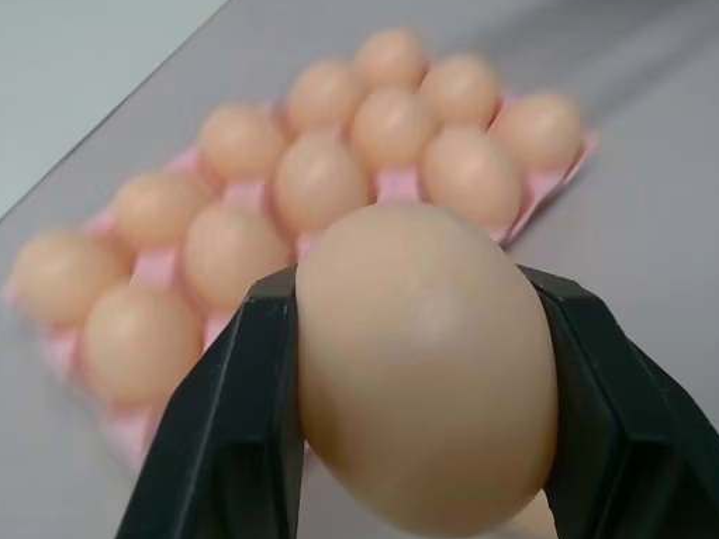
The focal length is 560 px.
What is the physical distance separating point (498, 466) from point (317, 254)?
4.0 cm

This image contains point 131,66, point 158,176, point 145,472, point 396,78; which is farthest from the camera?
point 131,66

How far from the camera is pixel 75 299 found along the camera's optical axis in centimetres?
19.9

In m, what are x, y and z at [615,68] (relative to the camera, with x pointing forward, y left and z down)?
(0.316, -0.148, -0.117)

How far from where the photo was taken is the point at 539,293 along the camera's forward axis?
8.5 cm

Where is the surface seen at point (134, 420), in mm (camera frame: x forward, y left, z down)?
(175, 71, 48)

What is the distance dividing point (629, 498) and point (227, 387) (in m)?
0.049

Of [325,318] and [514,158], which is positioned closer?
[325,318]

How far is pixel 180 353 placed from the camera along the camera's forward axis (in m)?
0.185

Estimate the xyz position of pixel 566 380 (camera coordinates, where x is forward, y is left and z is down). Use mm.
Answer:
(73, -27, 15)

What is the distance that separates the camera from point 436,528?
0.077 meters

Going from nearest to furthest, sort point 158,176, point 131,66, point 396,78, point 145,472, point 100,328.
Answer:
point 145,472 → point 100,328 → point 158,176 → point 396,78 → point 131,66

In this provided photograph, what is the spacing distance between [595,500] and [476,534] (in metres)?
0.020

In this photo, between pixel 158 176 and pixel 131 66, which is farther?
pixel 131 66

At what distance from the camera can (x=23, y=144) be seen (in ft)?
1.027

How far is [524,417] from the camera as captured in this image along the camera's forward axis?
0.239ft

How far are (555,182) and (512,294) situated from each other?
170 mm

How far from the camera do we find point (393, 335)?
0.241 ft

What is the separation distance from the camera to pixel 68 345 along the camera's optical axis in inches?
7.66

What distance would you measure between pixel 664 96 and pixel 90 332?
0.303 meters

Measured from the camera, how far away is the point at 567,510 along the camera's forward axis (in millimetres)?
72

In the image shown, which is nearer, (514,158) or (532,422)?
(532,422)

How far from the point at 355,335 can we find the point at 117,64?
0.357 meters
